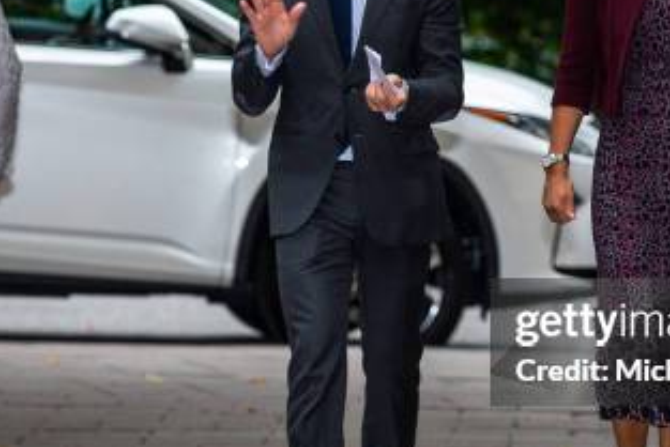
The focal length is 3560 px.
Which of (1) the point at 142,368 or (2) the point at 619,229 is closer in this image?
(2) the point at 619,229

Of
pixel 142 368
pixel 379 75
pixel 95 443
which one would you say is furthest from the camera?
pixel 142 368

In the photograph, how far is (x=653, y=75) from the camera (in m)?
8.40

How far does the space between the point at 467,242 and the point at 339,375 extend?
5897mm

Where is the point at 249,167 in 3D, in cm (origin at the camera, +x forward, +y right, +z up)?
(1366, -33, 21)

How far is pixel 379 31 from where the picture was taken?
8301 millimetres

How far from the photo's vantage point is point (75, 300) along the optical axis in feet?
57.4

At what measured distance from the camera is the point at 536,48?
2229 centimetres

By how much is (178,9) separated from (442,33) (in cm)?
536

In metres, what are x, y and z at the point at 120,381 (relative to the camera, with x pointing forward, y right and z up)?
(12.90, -0.77, -0.57)

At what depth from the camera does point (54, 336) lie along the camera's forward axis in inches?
602

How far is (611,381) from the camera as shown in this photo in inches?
335

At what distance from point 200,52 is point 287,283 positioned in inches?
213

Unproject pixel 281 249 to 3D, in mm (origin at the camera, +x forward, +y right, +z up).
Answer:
(8370, -126, -60)

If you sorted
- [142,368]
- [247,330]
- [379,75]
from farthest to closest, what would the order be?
[247,330] > [142,368] > [379,75]

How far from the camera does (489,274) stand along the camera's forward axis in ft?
46.3

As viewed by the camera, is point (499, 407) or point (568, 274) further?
point (568, 274)

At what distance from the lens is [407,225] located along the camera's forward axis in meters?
8.32

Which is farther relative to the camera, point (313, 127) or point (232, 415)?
point (232, 415)

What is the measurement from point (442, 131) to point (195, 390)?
1797 mm

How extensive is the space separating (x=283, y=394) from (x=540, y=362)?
8.41ft

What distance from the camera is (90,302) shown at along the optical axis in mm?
17314

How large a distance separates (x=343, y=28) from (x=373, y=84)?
1.47ft
